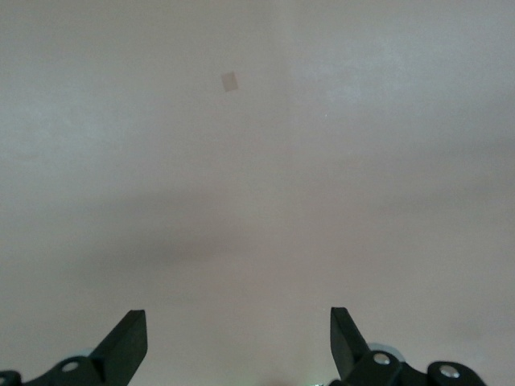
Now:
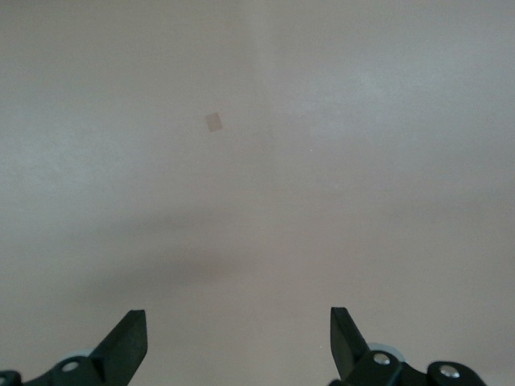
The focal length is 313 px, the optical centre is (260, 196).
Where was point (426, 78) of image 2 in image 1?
[446, 45]
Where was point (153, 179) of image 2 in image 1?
[165, 138]
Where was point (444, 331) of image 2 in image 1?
[442, 298]
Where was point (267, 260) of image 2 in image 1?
[276, 224]
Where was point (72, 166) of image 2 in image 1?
[83, 121]
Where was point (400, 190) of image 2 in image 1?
[411, 159]
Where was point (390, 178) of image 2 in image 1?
[403, 146]
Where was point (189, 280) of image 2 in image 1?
[199, 240]
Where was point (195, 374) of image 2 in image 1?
[201, 331]
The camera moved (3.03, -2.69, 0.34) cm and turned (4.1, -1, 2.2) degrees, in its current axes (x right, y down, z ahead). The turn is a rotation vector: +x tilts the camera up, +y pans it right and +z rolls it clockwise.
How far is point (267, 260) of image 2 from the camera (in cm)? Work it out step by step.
Match in image 1: (276, 224)
Lens distortion: small
Corrected for the turn = (276, 224) rotated by (-4.1, 1, -2.2) degrees = (283, 246)
Parallax in x = 283 - 267 = 16 px
Pixels from centre = 283 - 260 = 23 px
Depth = (focal length × move right - pixels from centre × move ahead) / parallax = (313 × 3.03 - 23 × 0.34) / 16 = (948.39 - 7.82) / 16 = 940.57 / 16 = 58.8 cm
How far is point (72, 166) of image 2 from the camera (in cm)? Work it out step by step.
Match in image 1: (83, 121)
Lens distortion: small
Corrected for the turn = (83, 121) rotated by (-4.1, 1, -2.2) degrees = (90, 151)
Parallax in x = 90 - 72 = 18 px
Pixels from centre = 90 - 260 = -170 px
Depth = (focal length × move right - pixels from centre × move ahead) / parallax = (313 × 3.03 - (-170) × 0.34) / 18 = (948.39 - (-57.8)) / 18 = 1006.19 / 18 = 55.9 cm
